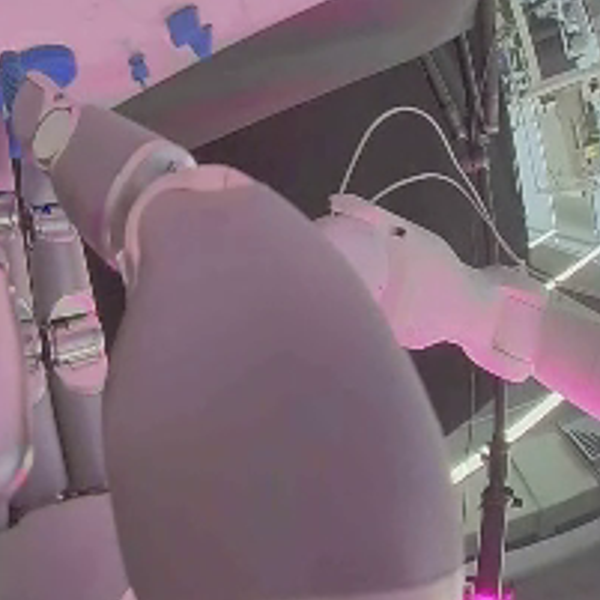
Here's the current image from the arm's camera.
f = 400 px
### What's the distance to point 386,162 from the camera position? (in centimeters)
79.2 centimetres.

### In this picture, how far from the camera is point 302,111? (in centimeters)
76.9 centimetres.

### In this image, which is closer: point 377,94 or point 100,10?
Point 100,10.

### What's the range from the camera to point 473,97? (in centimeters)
78.0 centimetres.

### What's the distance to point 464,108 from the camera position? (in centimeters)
80.3 centimetres.

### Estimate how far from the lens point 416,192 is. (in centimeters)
81.2 centimetres.

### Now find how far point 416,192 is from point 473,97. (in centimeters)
19.9 centimetres.

